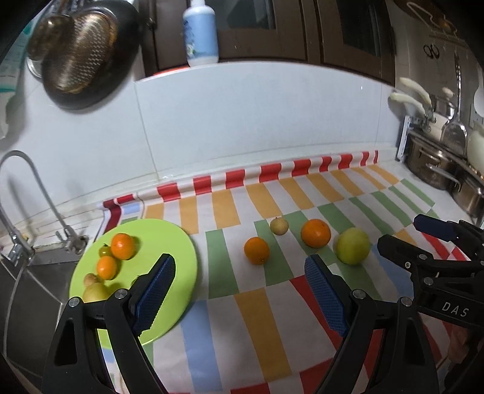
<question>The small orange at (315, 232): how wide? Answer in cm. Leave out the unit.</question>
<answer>4</answer>
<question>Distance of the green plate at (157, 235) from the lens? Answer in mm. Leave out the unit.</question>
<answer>272</answer>
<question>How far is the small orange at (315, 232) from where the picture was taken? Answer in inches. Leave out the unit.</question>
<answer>9</answer>
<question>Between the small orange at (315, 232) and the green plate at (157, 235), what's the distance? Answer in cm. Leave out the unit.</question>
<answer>23</answer>
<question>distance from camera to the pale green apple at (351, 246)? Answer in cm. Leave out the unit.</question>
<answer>20</answer>
